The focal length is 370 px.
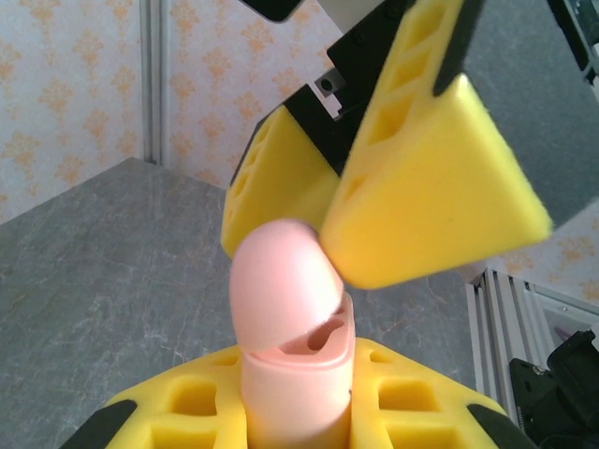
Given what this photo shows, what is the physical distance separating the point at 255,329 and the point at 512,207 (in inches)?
1.93

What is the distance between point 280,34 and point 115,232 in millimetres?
424

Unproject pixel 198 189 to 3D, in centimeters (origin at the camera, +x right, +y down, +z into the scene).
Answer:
(-18.8, -7.0, 72.2)

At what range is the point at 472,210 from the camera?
0.065 meters

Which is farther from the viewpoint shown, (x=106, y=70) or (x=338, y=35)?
(x=106, y=70)

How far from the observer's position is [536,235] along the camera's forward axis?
2.59 inches

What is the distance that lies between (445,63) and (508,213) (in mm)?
28

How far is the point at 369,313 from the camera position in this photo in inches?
21.39

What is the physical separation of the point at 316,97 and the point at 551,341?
622mm

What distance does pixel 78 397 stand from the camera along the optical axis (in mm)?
366

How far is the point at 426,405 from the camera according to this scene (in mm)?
66

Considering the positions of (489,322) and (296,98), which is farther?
(489,322)

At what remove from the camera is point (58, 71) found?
0.546 meters

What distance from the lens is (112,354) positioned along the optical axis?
0.409m

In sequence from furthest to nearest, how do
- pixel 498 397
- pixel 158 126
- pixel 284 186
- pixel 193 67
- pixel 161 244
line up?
pixel 158 126 > pixel 193 67 > pixel 161 244 > pixel 498 397 > pixel 284 186

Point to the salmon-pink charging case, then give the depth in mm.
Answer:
[292, 374], 55 mm

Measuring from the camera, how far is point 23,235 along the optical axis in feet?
1.732

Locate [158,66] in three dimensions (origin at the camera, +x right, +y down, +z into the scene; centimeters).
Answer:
(-26.1, -30.3, 70.0)
